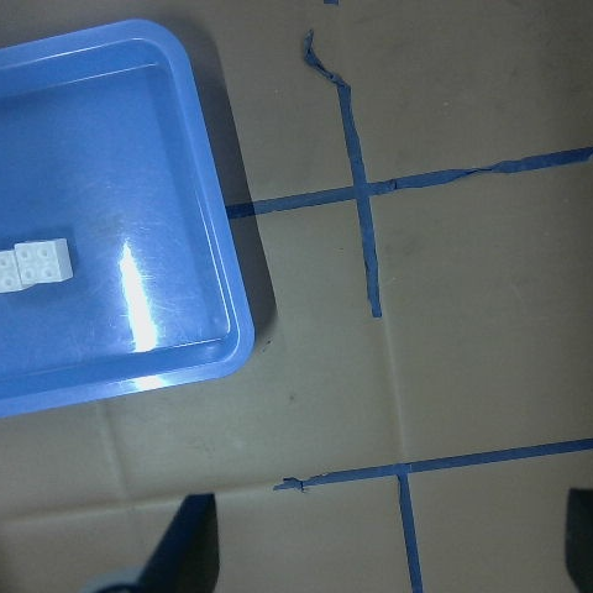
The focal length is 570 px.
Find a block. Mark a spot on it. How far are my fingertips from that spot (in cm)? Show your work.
Where the fingertips would meet: pixel (389, 507), depth ≈ 16.0 cm
Block: pixel (42, 260), depth ≈ 43.7 cm
Ahead = object depth − fingertip depth = 43.7 − 16.0 = 27.7 cm
Right of the fingertips ≈ -24.7 cm
Down from the fingertips ≈ -8.5 cm
Straight-line distance = √(ahead² + right² + down²) = √(27.7² + (-24.7)² + (-8.5)²) = 38.1 cm
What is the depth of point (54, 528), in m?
0.51
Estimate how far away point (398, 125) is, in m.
0.43
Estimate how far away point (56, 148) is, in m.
0.43
